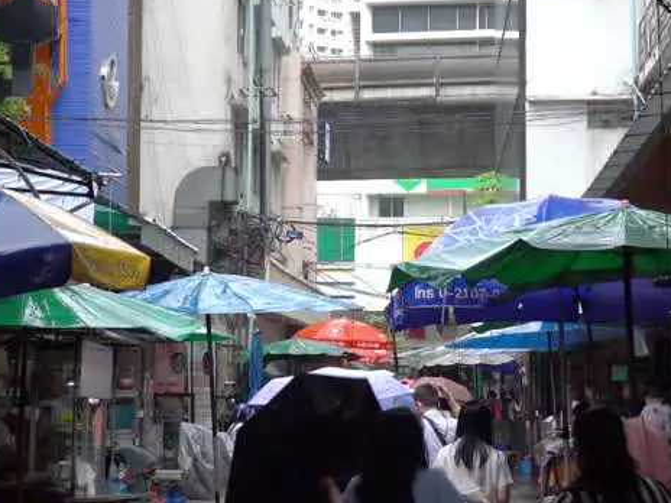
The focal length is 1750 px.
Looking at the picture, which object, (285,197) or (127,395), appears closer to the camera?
(127,395)

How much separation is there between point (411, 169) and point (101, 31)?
33.1 meters

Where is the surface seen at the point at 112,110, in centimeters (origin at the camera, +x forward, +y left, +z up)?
(3111, 400, 252)

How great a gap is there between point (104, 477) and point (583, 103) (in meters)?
25.4

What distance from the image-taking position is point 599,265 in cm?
1206

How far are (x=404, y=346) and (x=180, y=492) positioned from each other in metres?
40.4

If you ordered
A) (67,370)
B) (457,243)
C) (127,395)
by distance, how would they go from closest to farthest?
(457,243) < (67,370) < (127,395)

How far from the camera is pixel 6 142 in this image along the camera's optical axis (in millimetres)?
11988

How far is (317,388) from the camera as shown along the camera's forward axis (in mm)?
9468

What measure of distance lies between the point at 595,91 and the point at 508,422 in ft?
30.8

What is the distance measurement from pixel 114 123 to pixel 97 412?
10745mm

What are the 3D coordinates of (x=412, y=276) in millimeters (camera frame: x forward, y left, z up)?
(11927, -526, -171)

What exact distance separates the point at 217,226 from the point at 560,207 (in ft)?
86.1

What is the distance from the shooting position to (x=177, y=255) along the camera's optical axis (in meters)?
25.0

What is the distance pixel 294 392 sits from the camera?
9365mm

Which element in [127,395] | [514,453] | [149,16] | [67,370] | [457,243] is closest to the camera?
[457,243]

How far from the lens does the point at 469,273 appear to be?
11.1 meters

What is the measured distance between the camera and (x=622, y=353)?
1033 inches

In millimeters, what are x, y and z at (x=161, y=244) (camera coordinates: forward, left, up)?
(22933, 2292, 87)

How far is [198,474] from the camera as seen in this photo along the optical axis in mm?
27730

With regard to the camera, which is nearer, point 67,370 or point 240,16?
point 67,370

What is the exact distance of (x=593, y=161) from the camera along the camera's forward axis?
41.6 meters
